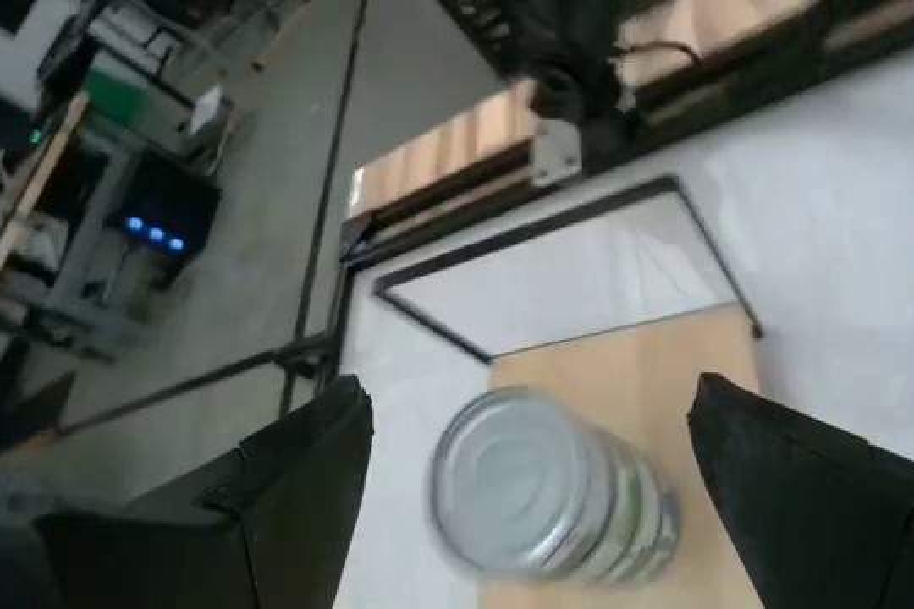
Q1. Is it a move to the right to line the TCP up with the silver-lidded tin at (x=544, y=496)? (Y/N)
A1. Y.

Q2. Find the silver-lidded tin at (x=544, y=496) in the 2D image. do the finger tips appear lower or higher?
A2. Higher.

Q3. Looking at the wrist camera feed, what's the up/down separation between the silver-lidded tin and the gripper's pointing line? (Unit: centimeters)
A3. Down by 10.7 cm.

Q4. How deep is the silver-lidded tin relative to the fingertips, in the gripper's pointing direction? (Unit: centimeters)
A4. 10.6 cm.

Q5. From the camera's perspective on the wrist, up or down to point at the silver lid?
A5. Down.

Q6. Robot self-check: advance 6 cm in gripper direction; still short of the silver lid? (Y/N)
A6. Y.

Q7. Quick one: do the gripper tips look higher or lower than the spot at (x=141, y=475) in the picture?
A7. Higher.

